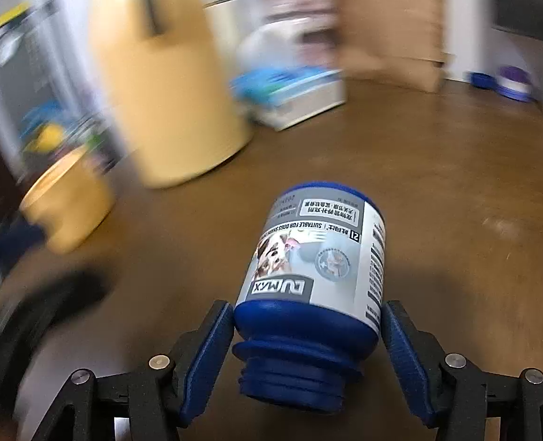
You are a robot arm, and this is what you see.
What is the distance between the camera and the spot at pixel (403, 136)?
27.5 centimetres
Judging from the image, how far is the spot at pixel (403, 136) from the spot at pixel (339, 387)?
26.4 centimetres
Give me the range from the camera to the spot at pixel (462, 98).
33.1 centimetres
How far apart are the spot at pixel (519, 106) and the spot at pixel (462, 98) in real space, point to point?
9.9 centimetres
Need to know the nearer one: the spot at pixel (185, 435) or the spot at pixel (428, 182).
the spot at pixel (185, 435)
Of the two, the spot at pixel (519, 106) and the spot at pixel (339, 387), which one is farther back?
the spot at pixel (519, 106)
